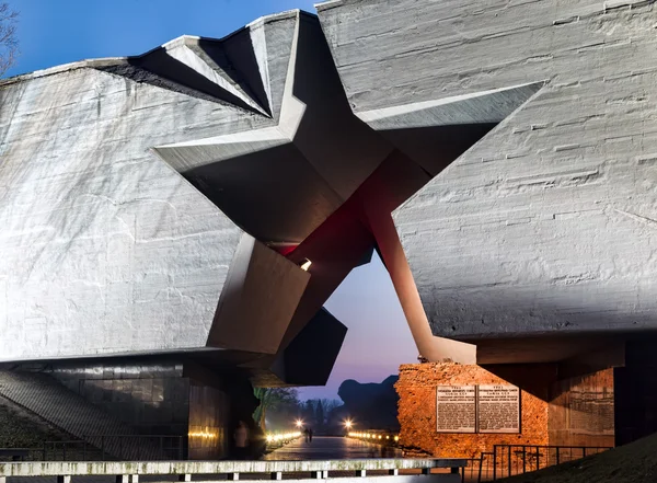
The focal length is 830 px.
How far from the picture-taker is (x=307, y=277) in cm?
1955

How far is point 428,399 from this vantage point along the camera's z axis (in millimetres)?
19641

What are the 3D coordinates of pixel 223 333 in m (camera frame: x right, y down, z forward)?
(-2.08, 1.83, 16.47)

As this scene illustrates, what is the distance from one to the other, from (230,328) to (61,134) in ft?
19.7

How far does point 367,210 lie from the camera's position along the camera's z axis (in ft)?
71.5

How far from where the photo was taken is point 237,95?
1612cm

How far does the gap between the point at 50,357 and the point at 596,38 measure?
12.6m

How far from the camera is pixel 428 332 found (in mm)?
21406

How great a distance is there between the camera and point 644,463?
9.90m

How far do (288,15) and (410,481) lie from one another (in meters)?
8.82

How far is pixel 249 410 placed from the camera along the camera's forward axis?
24.7m

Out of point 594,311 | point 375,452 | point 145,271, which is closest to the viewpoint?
point 594,311

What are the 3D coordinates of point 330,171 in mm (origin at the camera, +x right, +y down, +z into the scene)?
(34, -1442, 17016)

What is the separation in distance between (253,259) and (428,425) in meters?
6.26

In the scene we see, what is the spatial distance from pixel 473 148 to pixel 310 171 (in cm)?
483

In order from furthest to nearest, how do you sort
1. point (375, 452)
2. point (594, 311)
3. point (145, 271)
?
point (375, 452), point (145, 271), point (594, 311)

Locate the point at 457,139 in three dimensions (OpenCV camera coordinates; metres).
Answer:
(2.22, -1.76, 14.26)

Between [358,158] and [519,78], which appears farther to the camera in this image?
[358,158]

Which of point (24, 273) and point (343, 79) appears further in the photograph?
point (24, 273)

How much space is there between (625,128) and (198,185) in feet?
29.3

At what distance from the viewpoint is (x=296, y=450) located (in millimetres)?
28094

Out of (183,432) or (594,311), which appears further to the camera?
(183,432)

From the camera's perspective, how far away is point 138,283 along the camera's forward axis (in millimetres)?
16547
